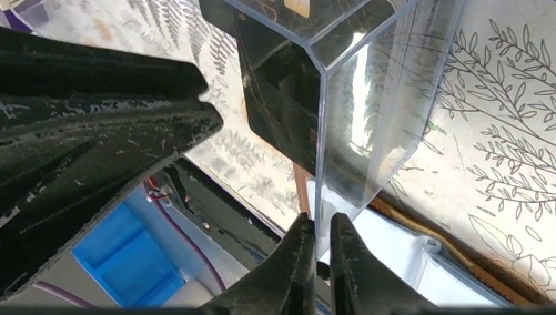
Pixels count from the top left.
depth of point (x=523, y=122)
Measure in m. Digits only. 0.140
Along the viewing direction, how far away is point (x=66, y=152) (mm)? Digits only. 117
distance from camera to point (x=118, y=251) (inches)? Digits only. 32.2
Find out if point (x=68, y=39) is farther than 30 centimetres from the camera yes
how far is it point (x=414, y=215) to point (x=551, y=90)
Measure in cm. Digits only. 10.3
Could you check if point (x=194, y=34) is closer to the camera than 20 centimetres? no
